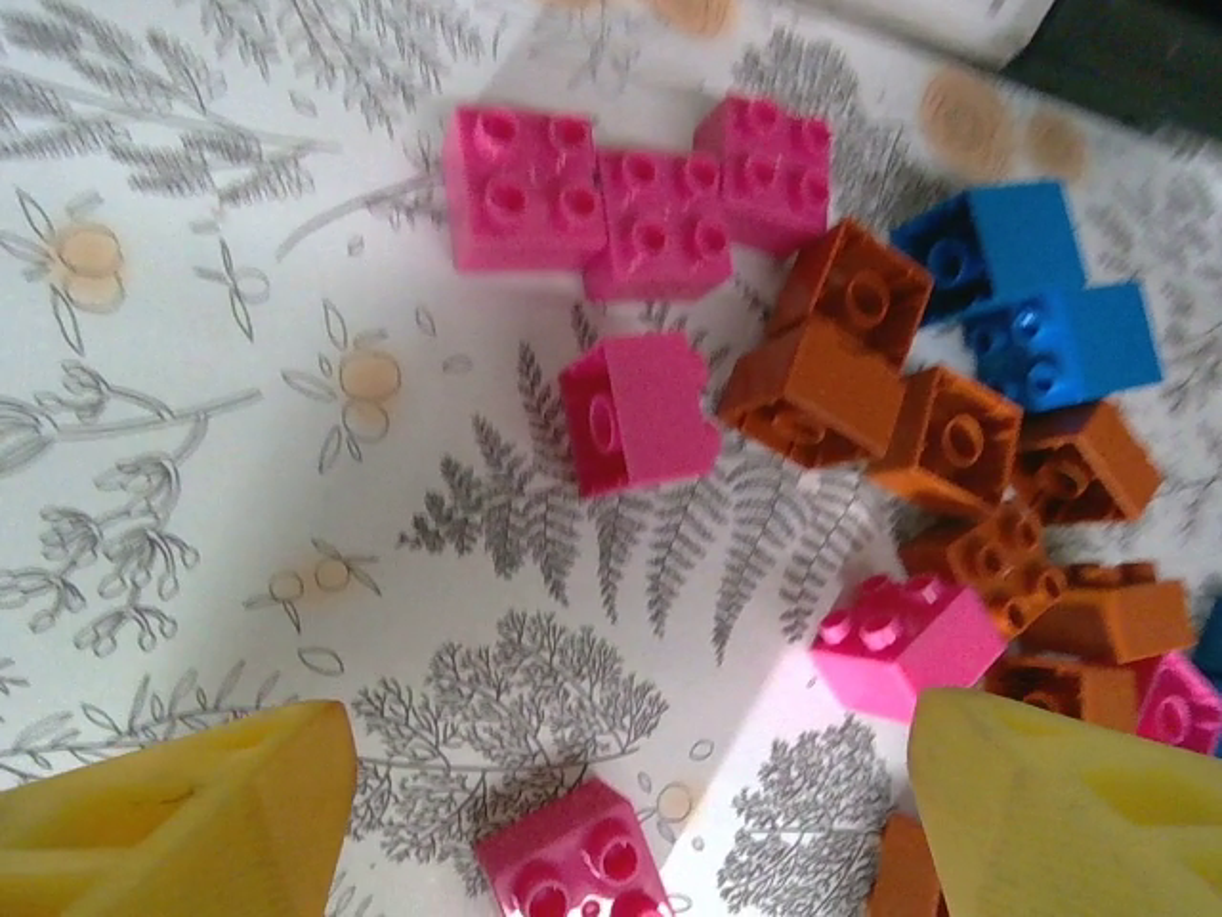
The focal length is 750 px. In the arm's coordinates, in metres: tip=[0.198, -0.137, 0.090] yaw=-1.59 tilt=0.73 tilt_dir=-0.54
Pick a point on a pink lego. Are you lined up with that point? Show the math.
Pink lego: pixel (573, 860)
Spot straight below the gripper: (487, 672)
Gap right in the image ~ 0.014 m
Gap up in the image ~ -0.036 m
Image right, in the arm's axes = (cos(yaw), sin(yaw)) = (cos(-1.59), sin(-1.59)) = (-0.019, -1.000)
Image up, in the arm's axes = (-sin(yaw), cos(yaw)) = (1.000, -0.019)
Move = gap right * image right + gap up * image up = 0.014 * (-0.019, -1.000) + (-0.036) * (1.000, -0.019) = (-0.036, -0.013) m
New position = tip + move = (0.198, -0.137) + (-0.036, -0.013) = (0.162, -0.150) m
Length of the move = sqrt((-0.036)**2 + (-0.013)**2) = 0.038 m
Lined up (within 0.02 m)? 0.038 >= 0.02, so no
